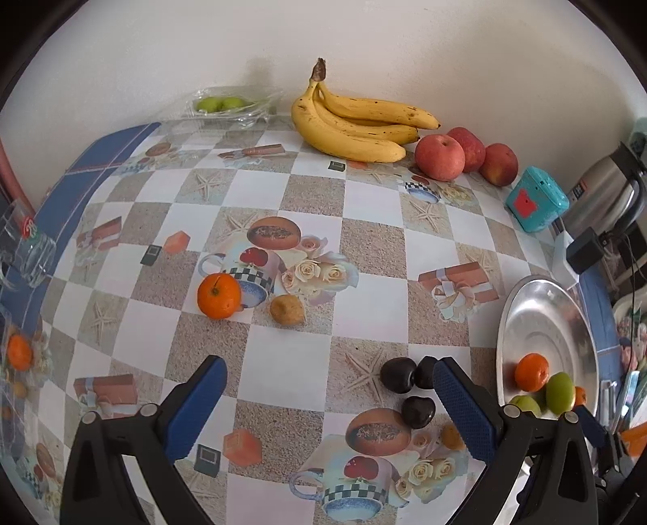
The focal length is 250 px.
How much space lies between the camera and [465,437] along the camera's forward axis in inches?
2.75

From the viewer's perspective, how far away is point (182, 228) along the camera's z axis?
0.746ft

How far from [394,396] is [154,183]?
367mm

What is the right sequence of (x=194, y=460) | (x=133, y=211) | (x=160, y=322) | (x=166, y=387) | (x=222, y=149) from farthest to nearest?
(x=222, y=149) → (x=133, y=211) → (x=160, y=322) → (x=166, y=387) → (x=194, y=460)

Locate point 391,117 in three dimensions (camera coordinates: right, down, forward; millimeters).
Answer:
(93, -243, 294)

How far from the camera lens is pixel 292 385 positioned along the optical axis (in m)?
0.175

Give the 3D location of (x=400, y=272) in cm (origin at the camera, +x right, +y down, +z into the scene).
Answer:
(6.9, -1.2, 23.0)

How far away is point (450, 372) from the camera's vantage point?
3.58 inches

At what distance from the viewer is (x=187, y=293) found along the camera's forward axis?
0.650 feet

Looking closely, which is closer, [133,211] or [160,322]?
[160,322]

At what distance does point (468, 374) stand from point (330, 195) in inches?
9.16

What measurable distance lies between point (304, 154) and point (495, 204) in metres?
0.299

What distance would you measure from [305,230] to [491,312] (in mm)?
215

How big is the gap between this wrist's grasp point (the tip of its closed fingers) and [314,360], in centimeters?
6.1

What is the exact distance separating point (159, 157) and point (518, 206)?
0.570m

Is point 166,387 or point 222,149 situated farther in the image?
point 222,149

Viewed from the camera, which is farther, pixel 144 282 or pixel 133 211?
pixel 133 211

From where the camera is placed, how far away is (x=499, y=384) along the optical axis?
155 mm

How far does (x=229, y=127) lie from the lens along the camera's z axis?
1.100ft

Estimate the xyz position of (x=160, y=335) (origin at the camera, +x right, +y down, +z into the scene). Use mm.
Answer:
(-145, 44, 177)

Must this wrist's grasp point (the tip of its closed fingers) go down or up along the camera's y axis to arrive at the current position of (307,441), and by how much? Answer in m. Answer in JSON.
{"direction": "down", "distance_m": 0.081}

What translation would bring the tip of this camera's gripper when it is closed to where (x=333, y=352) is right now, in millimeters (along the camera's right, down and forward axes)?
(4, 19, 60)

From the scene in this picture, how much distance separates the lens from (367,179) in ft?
0.934

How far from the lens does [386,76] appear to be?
294 mm

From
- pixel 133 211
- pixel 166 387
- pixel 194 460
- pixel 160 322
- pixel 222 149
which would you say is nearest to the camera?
pixel 194 460

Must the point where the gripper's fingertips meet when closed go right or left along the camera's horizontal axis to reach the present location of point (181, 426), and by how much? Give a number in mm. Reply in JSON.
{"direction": "left", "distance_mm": 49}

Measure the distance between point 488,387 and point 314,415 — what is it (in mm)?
164
